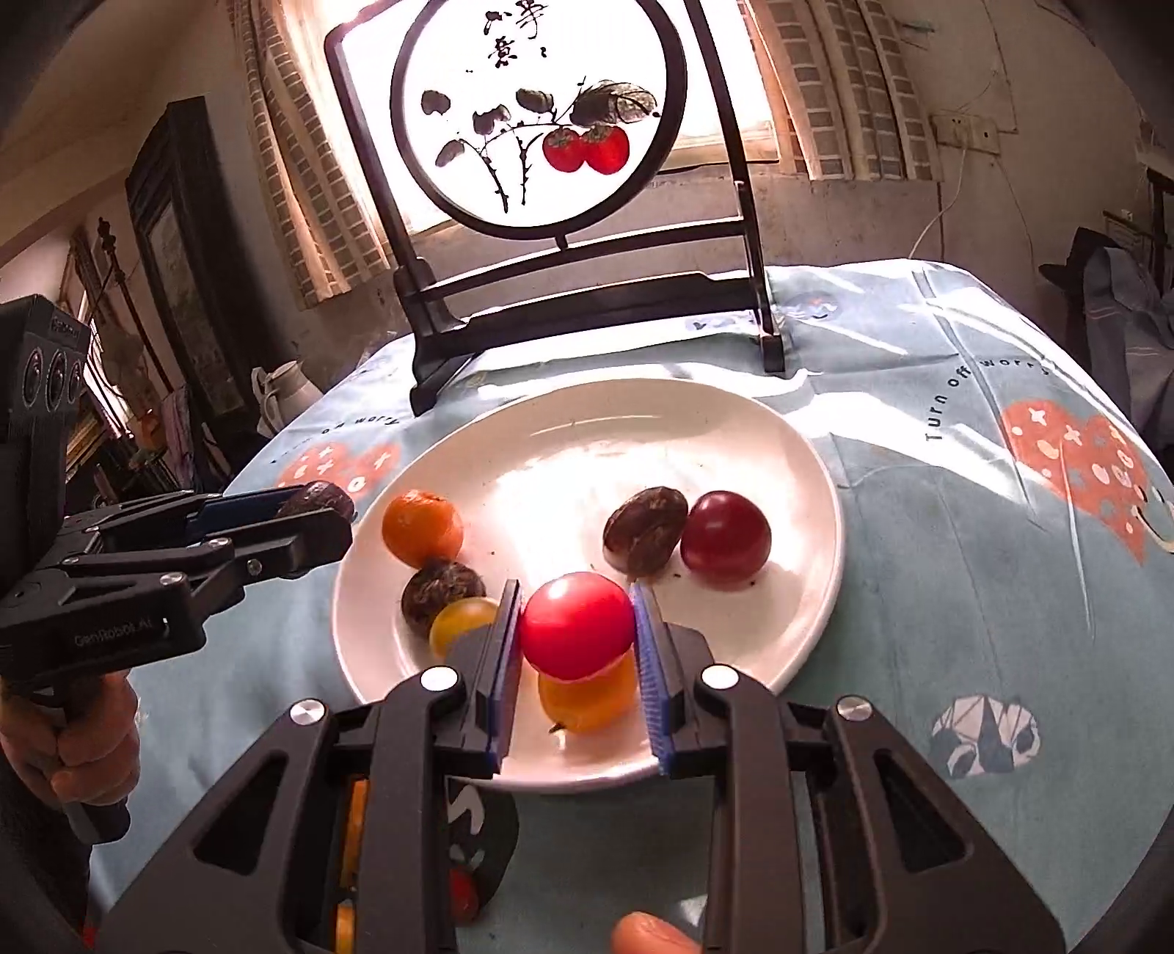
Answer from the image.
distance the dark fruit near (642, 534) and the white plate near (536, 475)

In the real scene, the dark fruit near (642, 534) and the white plate near (536, 475) are separated by 12.0 centimeters, point to point.

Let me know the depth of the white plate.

The distance from the camera to the white plate comes out to 28.8 centimeters.

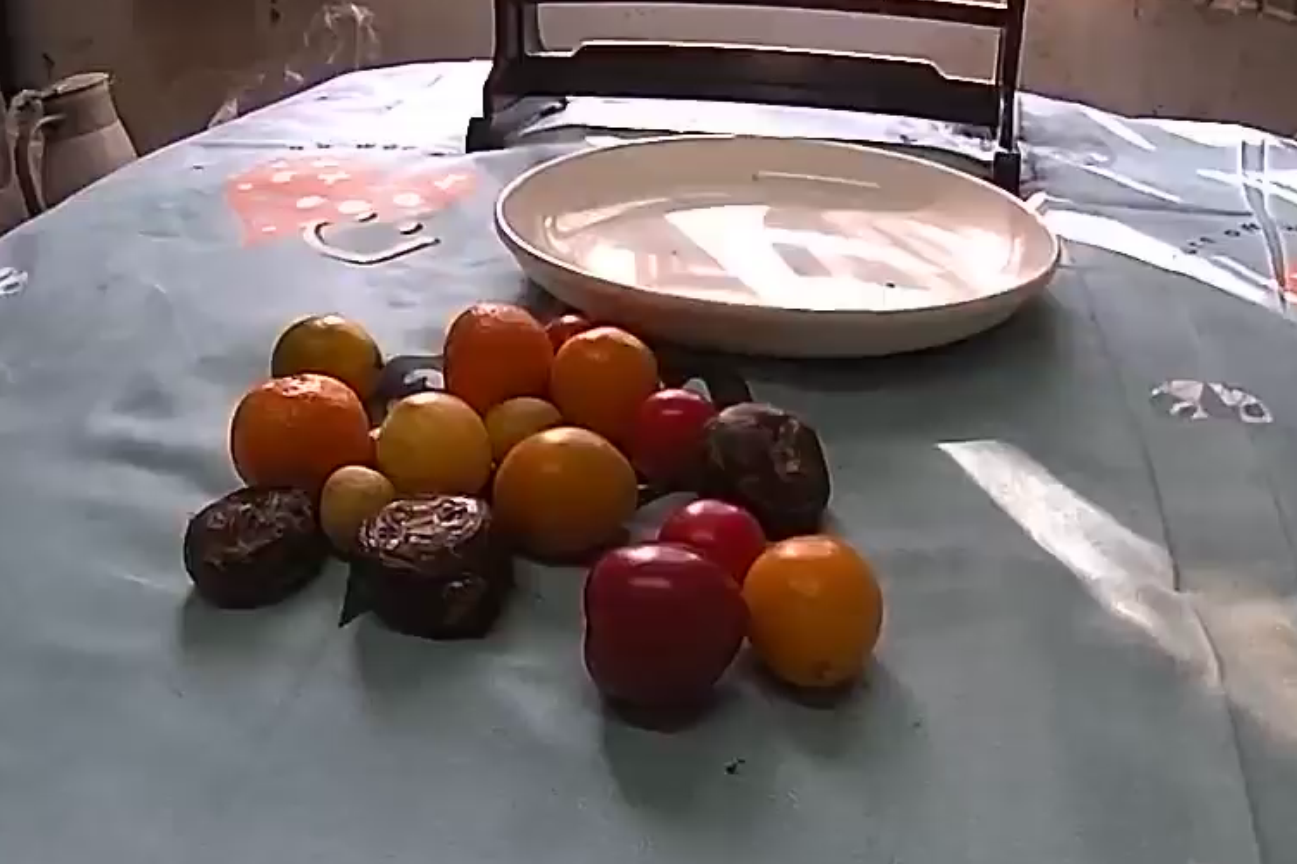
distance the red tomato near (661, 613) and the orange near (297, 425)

In the real scene, the red tomato near (661, 613) and the orange near (297, 425) are separated by 14.2 centimeters, point to point.

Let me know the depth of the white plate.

The distance from the camera to the white plate comes out to 49.1 centimeters.

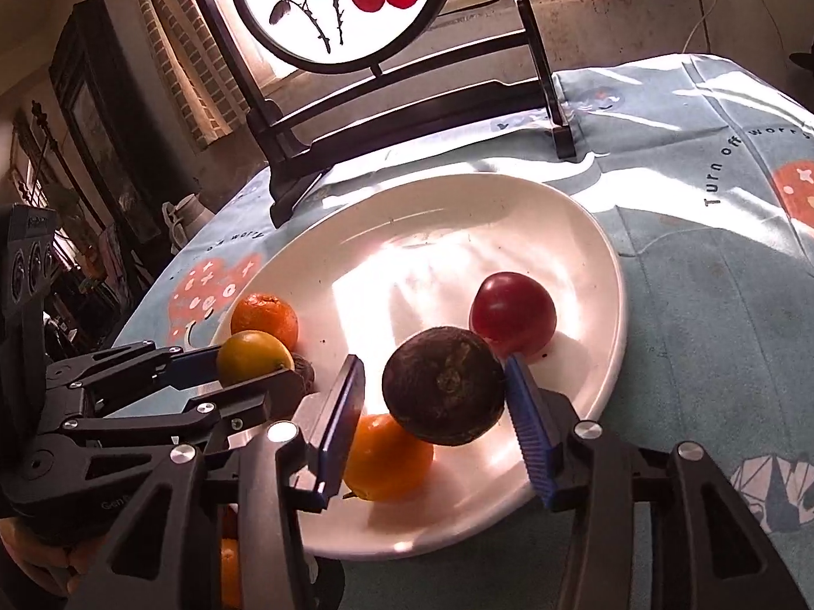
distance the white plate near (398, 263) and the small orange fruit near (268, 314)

In the real scene, the white plate near (398, 263) and the small orange fruit near (268, 314) are separated by 9.7 centimeters, point to point.

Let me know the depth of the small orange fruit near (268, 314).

The distance from the camera to the small orange fruit near (268, 314) comes out to 19.8 centimeters.

